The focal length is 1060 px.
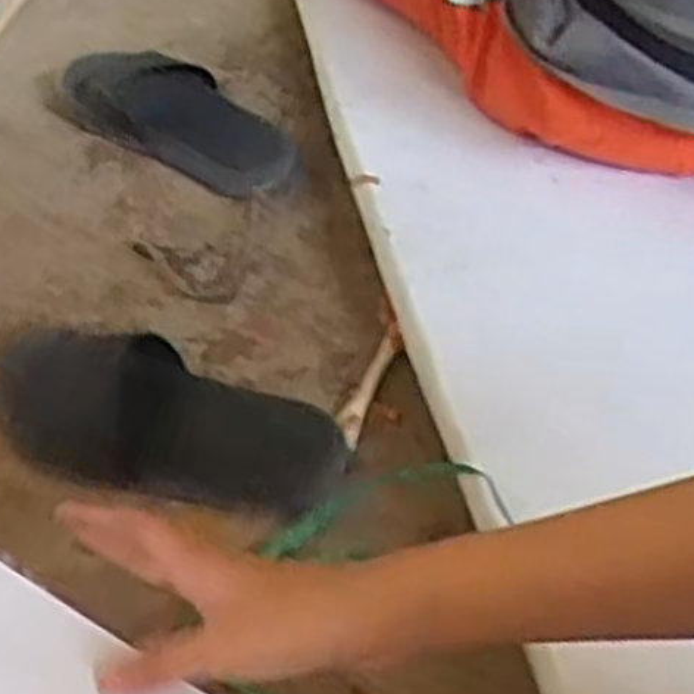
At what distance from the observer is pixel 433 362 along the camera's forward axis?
2.475ft

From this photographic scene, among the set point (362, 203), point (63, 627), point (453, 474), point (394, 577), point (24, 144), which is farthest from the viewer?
point (24, 144)

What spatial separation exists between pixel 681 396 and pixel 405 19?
18.30 inches

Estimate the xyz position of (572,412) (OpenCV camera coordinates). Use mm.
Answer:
(157, 44, 755)

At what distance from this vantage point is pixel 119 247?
911mm

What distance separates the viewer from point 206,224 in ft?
3.063

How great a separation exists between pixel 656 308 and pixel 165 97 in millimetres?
498

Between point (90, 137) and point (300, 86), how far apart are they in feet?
0.704

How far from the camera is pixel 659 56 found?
73.8 cm

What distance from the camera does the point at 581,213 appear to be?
809mm

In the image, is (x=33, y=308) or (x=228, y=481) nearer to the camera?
(x=228, y=481)

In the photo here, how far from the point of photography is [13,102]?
1.067 meters

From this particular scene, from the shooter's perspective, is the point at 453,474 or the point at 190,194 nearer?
the point at 453,474

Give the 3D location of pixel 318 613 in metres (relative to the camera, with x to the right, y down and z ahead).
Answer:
(-0.011, 0.099, 0.409)

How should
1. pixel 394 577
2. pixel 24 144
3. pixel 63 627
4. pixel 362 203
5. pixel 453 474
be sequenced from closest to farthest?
pixel 394 577, pixel 63 627, pixel 453 474, pixel 362 203, pixel 24 144

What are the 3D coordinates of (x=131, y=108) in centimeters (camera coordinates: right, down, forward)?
(-20.4, -22.5, 97.7)

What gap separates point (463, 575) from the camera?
1.304ft

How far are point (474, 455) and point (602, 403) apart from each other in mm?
100

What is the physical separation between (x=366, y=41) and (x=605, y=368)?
417 mm

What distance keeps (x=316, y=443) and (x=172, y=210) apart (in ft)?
0.993

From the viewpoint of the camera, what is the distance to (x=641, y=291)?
2.536 feet

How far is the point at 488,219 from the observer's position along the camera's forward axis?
82.6 centimetres
